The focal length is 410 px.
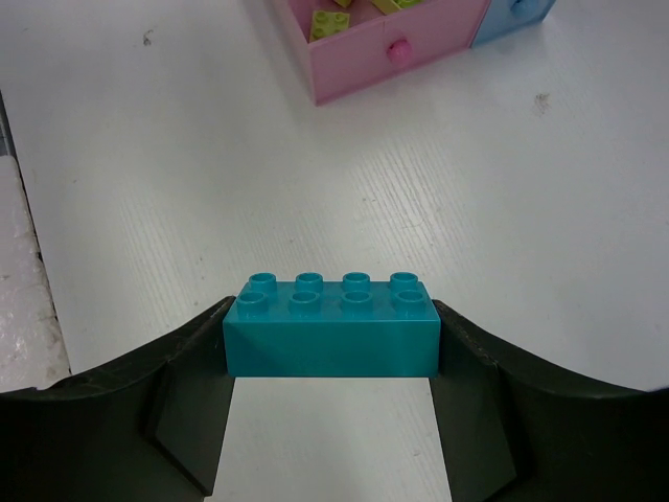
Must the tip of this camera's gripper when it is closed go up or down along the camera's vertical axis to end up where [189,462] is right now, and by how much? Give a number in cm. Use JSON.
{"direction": "down", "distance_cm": 2.9}

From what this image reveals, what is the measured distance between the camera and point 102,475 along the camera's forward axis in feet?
0.210

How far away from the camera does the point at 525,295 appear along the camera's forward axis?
315 mm

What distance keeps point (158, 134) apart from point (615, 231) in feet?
1.264

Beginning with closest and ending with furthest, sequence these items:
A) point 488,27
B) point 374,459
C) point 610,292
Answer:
point 374,459 → point 610,292 → point 488,27

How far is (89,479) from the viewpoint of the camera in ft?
0.202

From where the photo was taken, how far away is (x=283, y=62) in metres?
0.364

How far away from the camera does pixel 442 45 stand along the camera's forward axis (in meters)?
0.343

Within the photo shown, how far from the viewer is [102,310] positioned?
0.321 meters

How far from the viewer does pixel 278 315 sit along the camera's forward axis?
12.2 cm

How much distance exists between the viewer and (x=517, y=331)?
310 millimetres

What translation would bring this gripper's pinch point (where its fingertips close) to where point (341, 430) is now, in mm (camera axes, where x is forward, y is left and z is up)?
(149, -7, -110)

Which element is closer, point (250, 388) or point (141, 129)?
point (250, 388)

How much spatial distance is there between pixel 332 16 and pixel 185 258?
0.778 feet

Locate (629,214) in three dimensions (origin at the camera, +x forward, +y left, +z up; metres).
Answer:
(0.327, -0.240, 0.028)

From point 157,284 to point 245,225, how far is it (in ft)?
0.273

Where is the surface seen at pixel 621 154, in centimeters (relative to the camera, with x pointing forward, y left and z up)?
(33.8, -24.1, 7.9)

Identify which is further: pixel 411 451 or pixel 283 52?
pixel 283 52

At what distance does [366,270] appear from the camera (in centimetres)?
32.3

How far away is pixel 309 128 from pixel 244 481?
0.914 ft

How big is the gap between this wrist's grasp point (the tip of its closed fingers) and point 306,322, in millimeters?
32

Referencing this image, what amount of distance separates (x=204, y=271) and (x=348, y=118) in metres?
0.175

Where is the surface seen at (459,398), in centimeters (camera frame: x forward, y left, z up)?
(10.2, -3.2, -3.7)

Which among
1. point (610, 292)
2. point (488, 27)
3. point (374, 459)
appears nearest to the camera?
point (374, 459)

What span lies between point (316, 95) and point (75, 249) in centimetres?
23.3

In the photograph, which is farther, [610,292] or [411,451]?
[610,292]

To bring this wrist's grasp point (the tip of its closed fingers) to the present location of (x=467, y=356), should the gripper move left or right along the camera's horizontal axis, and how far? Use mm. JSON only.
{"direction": "right", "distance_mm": 32}
